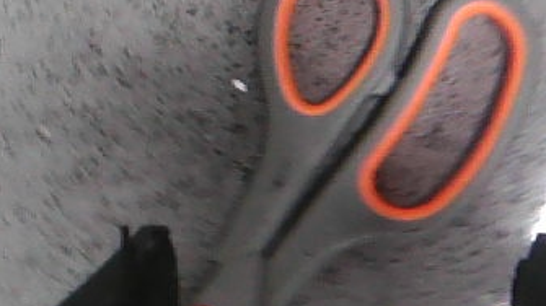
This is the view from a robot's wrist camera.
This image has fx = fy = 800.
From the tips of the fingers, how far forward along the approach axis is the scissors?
9.0 centimeters

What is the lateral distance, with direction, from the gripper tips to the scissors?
Left: 0.9 centimeters

